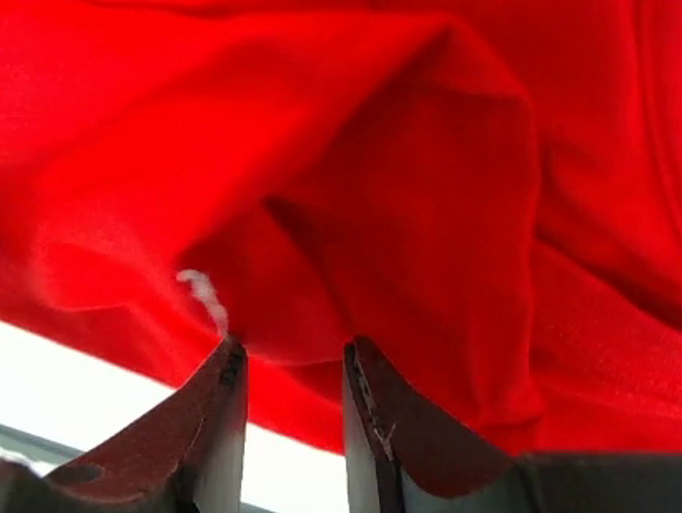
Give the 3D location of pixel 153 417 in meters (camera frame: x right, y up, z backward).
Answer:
(-0.028, -0.024, -0.095)

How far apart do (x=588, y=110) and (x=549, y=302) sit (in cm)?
4.0

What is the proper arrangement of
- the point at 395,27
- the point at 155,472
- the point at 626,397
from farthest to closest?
the point at 626,397
the point at 395,27
the point at 155,472

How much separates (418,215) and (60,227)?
90 mm

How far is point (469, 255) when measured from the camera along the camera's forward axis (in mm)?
135

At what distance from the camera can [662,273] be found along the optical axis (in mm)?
127

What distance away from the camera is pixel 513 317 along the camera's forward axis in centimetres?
13.5

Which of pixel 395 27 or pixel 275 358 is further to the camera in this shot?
pixel 275 358

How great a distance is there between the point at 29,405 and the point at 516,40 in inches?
10.16

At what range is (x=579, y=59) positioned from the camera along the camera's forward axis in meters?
0.110

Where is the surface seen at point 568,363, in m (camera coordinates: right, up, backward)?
(0.046, -0.022, -0.138)

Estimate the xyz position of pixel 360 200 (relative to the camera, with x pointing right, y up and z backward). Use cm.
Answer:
(0.4, 1.1, -13.9)

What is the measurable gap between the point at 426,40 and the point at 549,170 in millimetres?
33

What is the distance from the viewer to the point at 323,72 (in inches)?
4.74

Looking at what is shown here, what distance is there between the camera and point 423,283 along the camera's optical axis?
0.470ft

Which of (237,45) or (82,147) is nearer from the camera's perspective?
(237,45)

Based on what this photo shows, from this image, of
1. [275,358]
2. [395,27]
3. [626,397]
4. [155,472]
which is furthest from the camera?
[275,358]

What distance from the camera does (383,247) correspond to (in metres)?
0.143

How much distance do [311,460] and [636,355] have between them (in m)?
0.126

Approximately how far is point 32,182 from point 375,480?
132 millimetres

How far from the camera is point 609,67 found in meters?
0.109

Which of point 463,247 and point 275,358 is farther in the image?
point 275,358

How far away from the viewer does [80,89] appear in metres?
0.140
